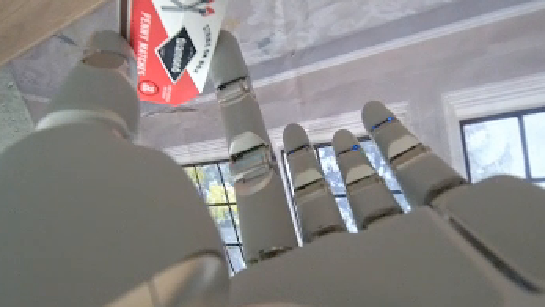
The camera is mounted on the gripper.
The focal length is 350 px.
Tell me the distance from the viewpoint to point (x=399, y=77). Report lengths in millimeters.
407 millimeters

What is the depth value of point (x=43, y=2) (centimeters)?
55.0 centimeters

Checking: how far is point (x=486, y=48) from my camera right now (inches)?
14.3 inches

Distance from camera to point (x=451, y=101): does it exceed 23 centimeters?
yes

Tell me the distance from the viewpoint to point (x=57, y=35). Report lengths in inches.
27.4 inches

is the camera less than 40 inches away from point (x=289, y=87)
yes

